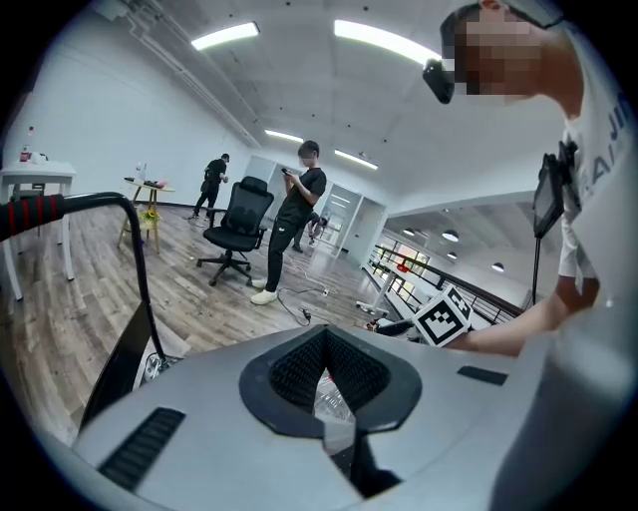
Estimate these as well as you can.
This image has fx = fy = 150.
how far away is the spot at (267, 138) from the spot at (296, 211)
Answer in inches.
It's about 192.0 in.

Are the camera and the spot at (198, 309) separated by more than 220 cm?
No

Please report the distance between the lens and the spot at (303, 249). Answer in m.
4.331 m.

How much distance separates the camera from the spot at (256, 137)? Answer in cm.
About 398.5 cm.

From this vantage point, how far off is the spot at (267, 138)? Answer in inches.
Roughly 167.8 in from the viewpoint.

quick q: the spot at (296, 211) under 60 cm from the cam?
No

